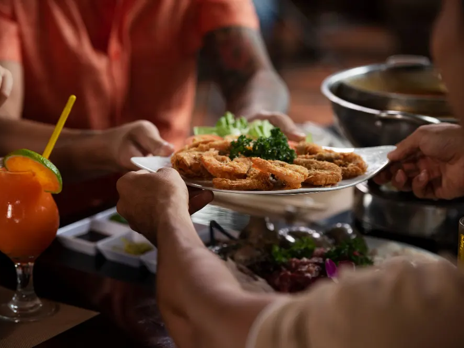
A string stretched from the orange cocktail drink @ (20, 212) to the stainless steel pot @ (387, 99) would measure 22 inches.
